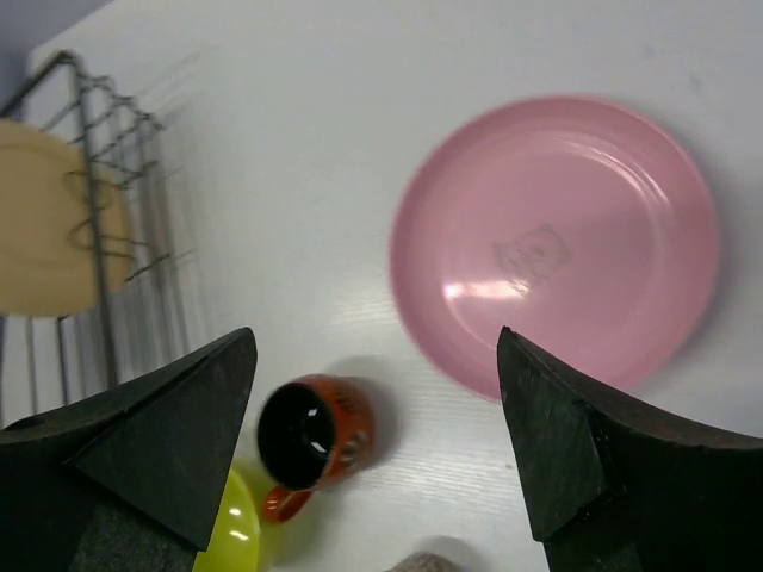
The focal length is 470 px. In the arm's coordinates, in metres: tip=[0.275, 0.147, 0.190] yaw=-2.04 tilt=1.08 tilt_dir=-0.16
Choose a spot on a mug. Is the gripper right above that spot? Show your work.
Mug: at (316, 429)
Where the gripper would land: (527, 341)
Offset right in the picture ≈ -0.160 m
Offset up in the picture ≈ -0.068 m
Picture right, in the arm's axes = (cos(yaw), sin(yaw)) = (cos(-2.04), sin(-2.04)) = (-0.452, -0.892)
Picture up, in the arm's axes = (-sin(yaw), cos(yaw)) = (0.892, -0.452)
Move = offset right · picture right + offset up · picture up = -0.160 · (-0.452, -0.892) + (-0.068) · (0.892, -0.452) = (0.012, 0.173) m
New position = tip + move = (0.275, 0.147) + (0.012, 0.173) = (0.287, 0.320) m
Length of the move = √(0.012² + 0.173²) = 0.173 m
Lined up (within 0.02 m)? 0.173 ≥ 0.02, so no
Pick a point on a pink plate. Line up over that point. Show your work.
Pink plate: at (560, 223)
Where the gripper would land: (527, 341)
Offset right in the picture ≈ 0.025 m
Offset up in the picture ≈ 0.077 m
Picture right, in the arm's axes = (cos(yaw), sin(yaw)) = (cos(-2.04), sin(-2.04)) = (-0.452, -0.892)
Picture up, in the arm's axes = (-sin(yaw), cos(yaw)) = (0.892, -0.452)
Move = offset right · picture right + offset up · picture up = 0.025 · (-0.452, -0.892) + 0.077 · (0.892, -0.452) = (0.057, -0.057) m
New position = tip + move = (0.275, 0.147) + (0.057, -0.057) = (0.332, 0.090) m
Length of the move = √(0.057² + (-0.057)²) = 0.081 m
Lined up before the move (within 0.02 m)? 0.081 ≥ 0.02, so no
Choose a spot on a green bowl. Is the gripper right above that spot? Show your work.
Green bowl: at (244, 541)
Where the gripper would land: (527, 341)
Offset right in the picture ≈ -0.226 m
Offset up in the picture ≈ -0.162 m
Picture right, in the arm's axes = (cos(yaw), sin(yaw)) = (cos(-2.04), sin(-2.04)) = (-0.452, -0.892)
Picture up, in the arm's axes = (-sin(yaw), cos(yaw)) = (0.892, -0.452)
Move = offset right · picture right + offset up · picture up = -0.226 · (-0.452, -0.892) + (-0.162) · (0.892, -0.452) = (-0.042, 0.275) m
New position = tip + move = (0.275, 0.147) + (-0.042, 0.275) = (0.233, 0.422) m
Length of the move = √((-0.042)² + 0.275²) = 0.278 m
Lined up (within 0.02 m)? 0.278 ≥ 0.02, so no
